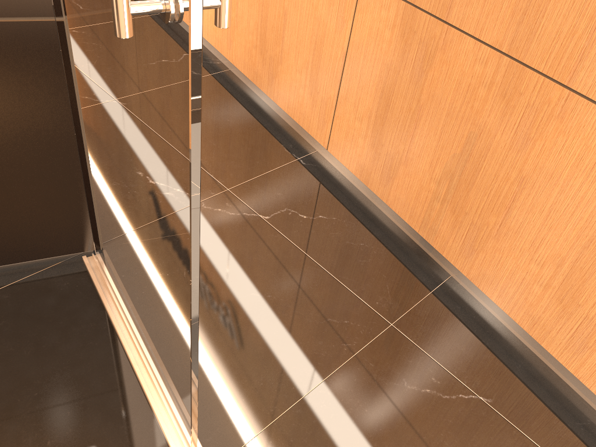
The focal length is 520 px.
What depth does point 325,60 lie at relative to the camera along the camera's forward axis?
2426mm

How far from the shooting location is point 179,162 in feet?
2.83

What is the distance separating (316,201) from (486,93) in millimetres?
962

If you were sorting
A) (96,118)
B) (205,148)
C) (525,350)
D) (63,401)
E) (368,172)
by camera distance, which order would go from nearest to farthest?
1. (96,118)
2. (63,401)
3. (525,350)
4. (368,172)
5. (205,148)

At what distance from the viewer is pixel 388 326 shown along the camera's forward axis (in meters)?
1.95

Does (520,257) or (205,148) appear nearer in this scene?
(520,257)

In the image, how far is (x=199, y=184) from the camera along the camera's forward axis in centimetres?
86

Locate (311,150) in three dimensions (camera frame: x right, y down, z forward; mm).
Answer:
(71, -395, 2789)

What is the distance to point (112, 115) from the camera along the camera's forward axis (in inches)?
45.6

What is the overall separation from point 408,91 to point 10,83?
54.4 inches

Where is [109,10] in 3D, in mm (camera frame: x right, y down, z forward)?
(-350, -394, 956)

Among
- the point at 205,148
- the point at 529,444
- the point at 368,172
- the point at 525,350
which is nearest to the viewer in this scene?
the point at 529,444

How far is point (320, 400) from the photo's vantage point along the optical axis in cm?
168

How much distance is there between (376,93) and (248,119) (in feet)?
3.19

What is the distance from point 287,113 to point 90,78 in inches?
66.2

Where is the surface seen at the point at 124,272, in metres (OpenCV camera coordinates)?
(-0.53, 0.15, 1.57)

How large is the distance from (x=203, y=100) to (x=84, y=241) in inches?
54.8

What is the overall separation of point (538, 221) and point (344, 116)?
41.1 inches

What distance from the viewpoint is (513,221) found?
1796mm

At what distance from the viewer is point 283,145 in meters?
2.79

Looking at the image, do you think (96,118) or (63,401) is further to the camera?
(63,401)

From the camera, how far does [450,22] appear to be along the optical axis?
179 cm

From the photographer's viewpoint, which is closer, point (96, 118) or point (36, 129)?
point (96, 118)
